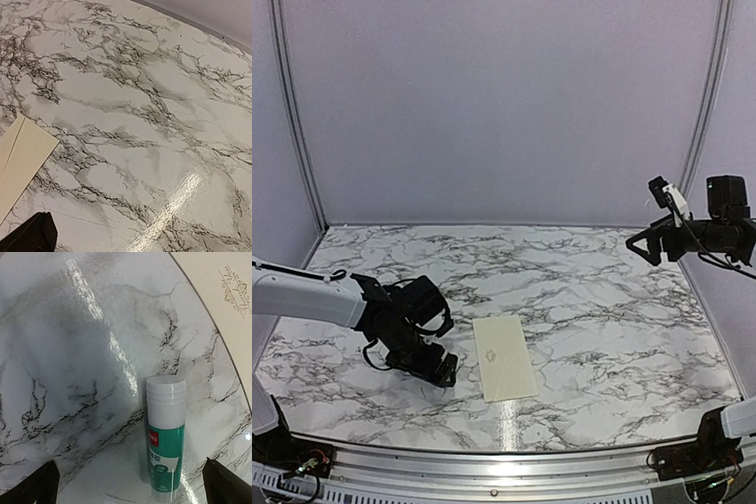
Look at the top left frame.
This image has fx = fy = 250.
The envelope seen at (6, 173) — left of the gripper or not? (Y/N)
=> Y
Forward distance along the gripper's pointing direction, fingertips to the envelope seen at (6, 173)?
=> Still 8.1 in.
